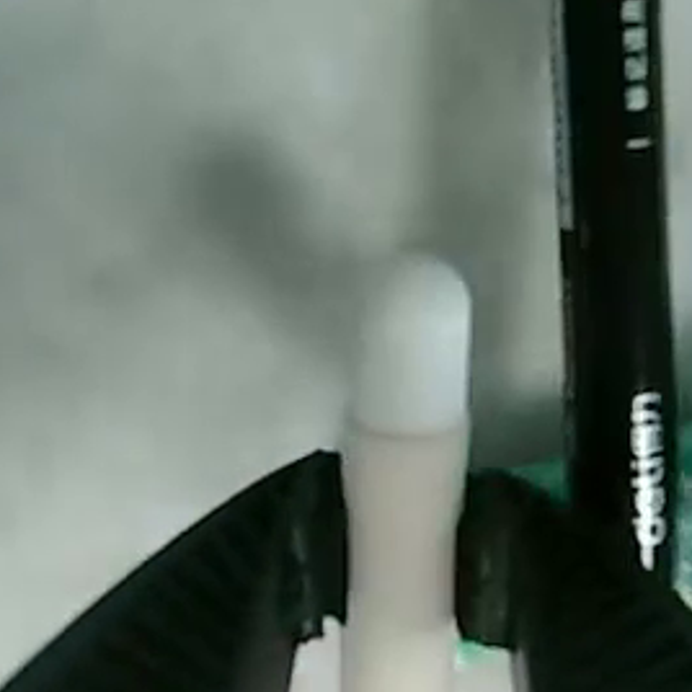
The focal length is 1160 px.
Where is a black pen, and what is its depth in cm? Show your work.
Location: (613, 187)
Endpoints: (556, 151), (662, 148)
Size in the image = √((662 − 556)² + (151 − 148)²) = 106 px
Physical size ≈ 1.1 cm
Distance from the camera = focal length × physical size ÷ size in the image = 1160 × 1.1 ÷ 106 = 12.0 cm
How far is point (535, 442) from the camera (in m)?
0.144
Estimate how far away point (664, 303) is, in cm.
12.3
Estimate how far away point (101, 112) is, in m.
0.127
